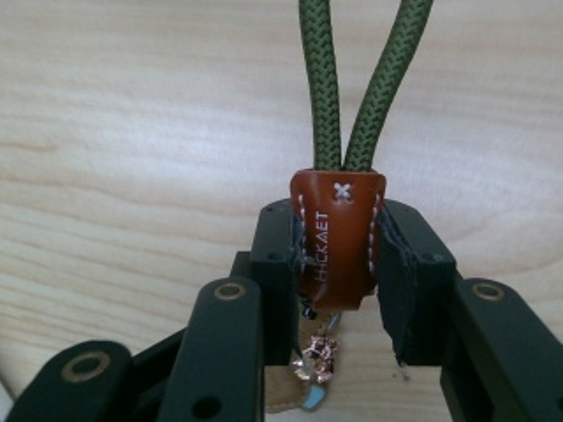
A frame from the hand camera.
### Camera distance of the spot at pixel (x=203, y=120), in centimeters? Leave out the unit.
16

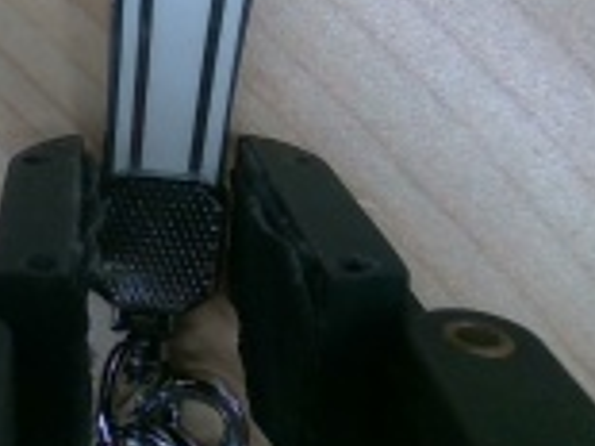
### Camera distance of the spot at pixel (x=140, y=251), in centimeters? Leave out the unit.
9

